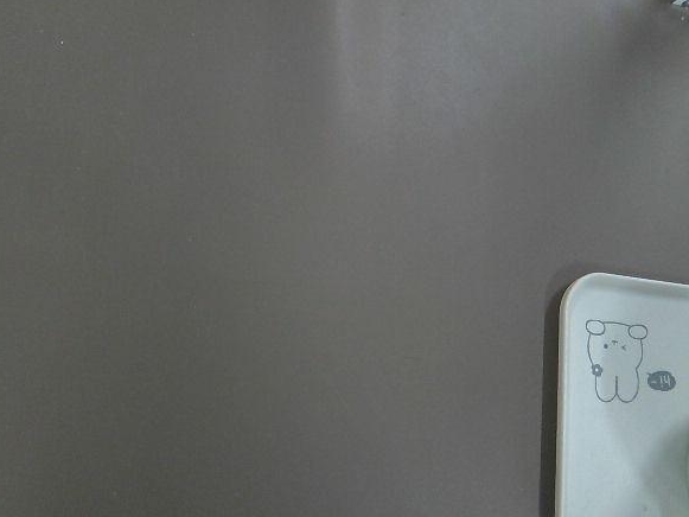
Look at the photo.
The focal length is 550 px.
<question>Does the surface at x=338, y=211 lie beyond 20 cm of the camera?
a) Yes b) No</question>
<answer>a</answer>
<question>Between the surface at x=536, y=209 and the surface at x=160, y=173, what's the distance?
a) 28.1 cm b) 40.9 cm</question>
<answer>a</answer>
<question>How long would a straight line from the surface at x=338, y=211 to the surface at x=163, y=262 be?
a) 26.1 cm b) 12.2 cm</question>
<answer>b</answer>
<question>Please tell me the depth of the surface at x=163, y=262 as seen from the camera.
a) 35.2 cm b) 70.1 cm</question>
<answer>a</answer>
